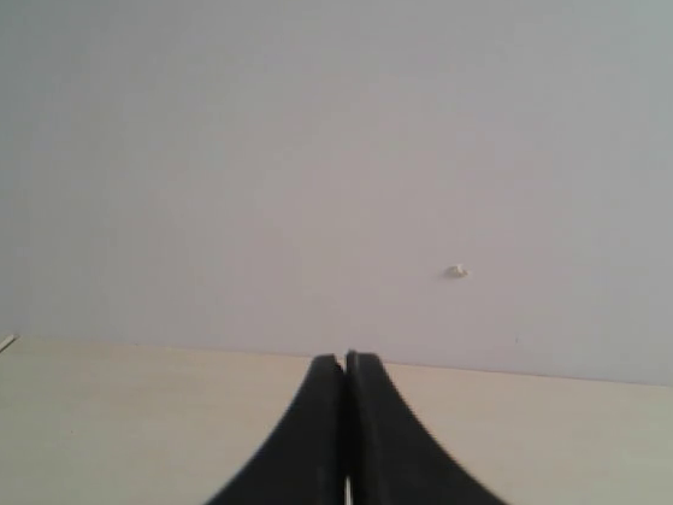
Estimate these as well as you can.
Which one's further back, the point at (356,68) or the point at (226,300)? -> The point at (226,300).
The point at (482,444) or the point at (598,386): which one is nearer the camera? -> The point at (482,444).
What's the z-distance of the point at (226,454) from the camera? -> About 54.9 cm.
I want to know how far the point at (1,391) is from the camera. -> About 63.1 cm.
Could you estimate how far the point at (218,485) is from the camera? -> About 50.9 cm.
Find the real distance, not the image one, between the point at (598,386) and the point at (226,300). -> About 45.6 cm.
